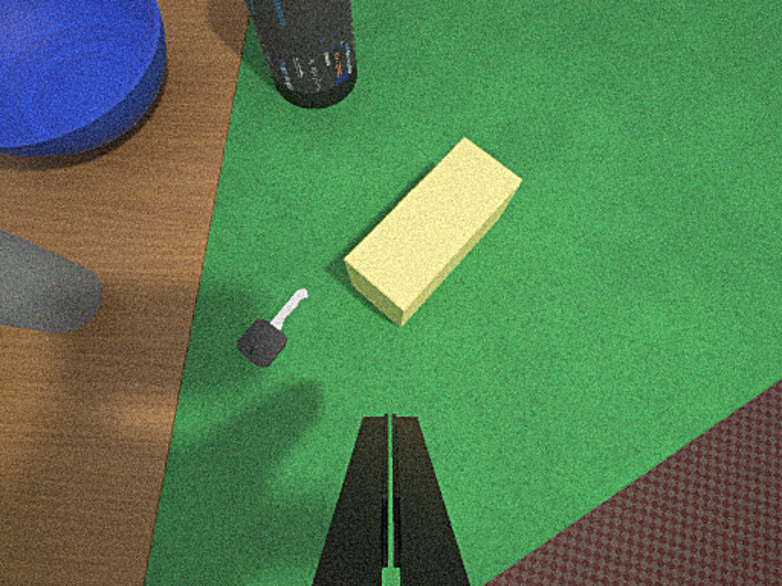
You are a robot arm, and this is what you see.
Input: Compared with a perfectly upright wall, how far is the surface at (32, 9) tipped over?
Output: 37°
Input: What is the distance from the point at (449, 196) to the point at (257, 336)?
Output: 0.13 m
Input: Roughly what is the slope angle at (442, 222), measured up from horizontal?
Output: 0°
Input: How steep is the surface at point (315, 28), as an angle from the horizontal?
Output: 90°
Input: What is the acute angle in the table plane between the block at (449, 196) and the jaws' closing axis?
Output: 48°
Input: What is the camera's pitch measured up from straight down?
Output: 15°
